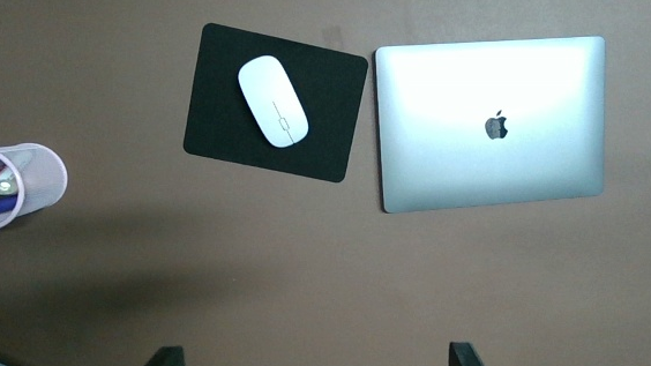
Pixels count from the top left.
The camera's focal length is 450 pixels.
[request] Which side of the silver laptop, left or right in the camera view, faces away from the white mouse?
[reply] Right.
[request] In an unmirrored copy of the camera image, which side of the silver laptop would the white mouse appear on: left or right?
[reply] Left.
